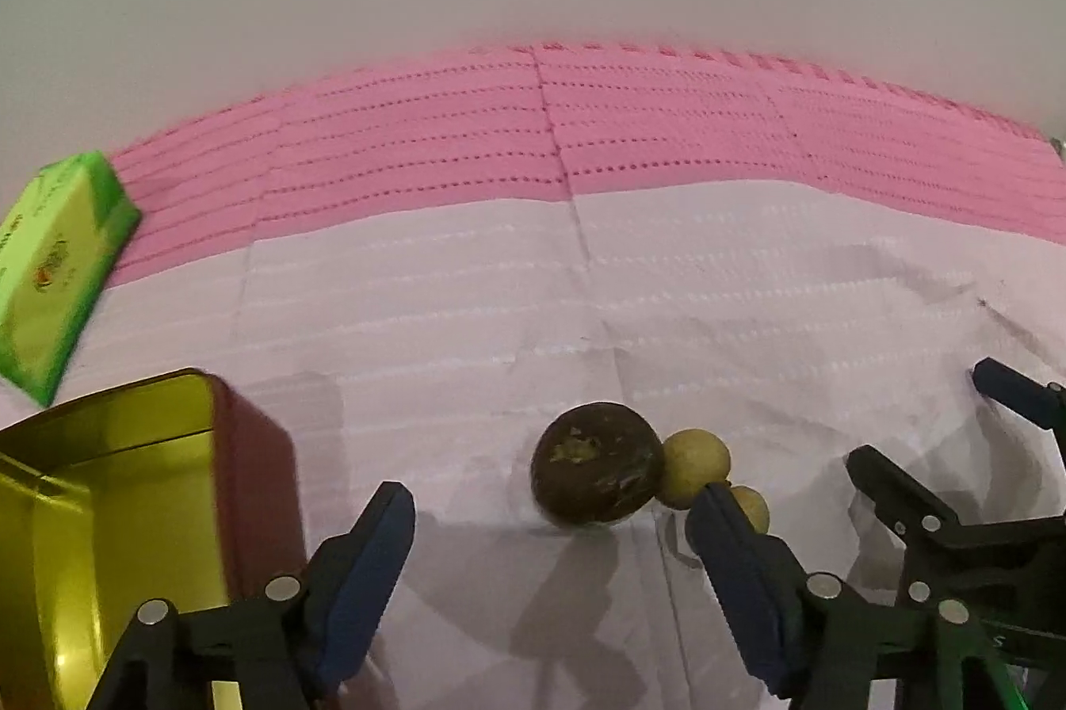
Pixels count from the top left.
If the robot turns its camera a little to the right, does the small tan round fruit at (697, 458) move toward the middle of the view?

Yes.

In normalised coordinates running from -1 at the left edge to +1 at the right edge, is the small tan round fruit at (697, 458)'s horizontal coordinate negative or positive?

Positive.

